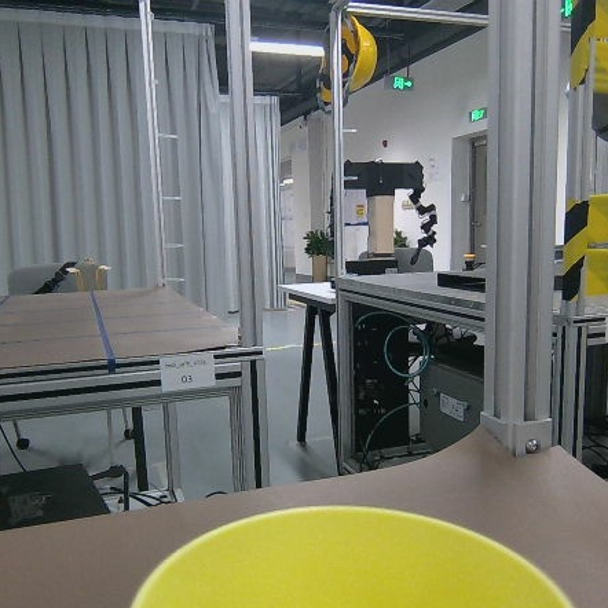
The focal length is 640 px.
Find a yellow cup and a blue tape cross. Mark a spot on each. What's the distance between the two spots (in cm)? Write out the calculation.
Yellow cup: pixel (317, 583), depth ≈ 15.8 cm
Blue tape cross: pixel (106, 343), depth ≈ 109.2 cm
Offset in the image plane ≈ 34.8 cm
Depth offset = 109.2 - 15.8 = 93.4 cm
Total distance = √(offset in the image plane² + depth offset²) = √(34.8² + 93.4²) = 99.7 cm
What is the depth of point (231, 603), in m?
0.147
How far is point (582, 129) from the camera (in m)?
1.170
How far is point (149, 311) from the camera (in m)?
1.519
